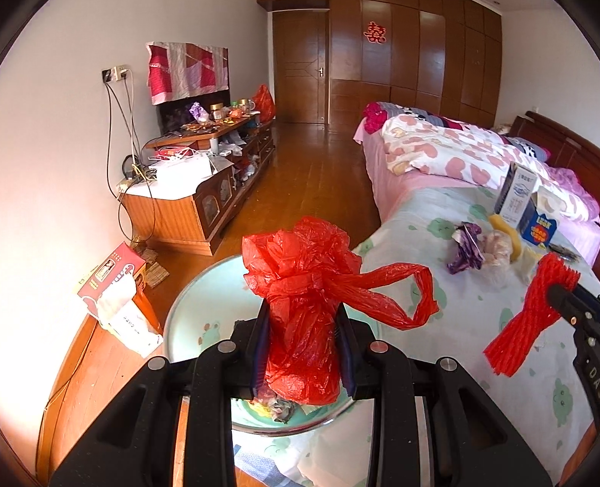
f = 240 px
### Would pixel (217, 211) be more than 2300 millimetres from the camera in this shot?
no

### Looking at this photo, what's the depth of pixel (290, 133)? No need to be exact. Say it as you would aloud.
three thousand fifty-seven millimetres

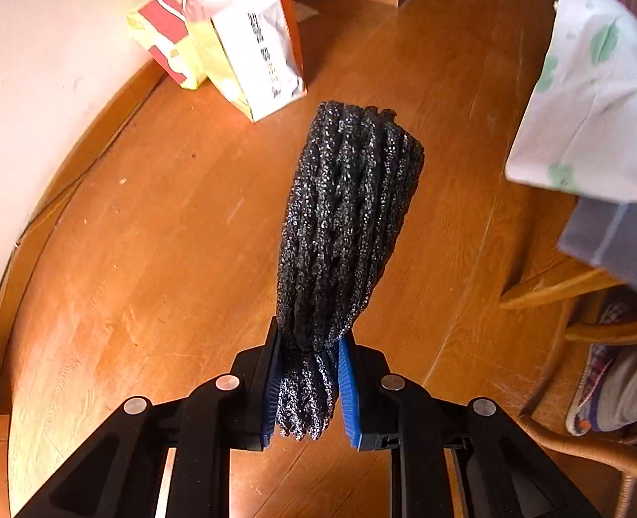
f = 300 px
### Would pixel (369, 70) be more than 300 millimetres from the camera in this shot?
yes

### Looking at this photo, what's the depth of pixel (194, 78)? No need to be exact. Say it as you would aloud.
five hundred seventy millimetres

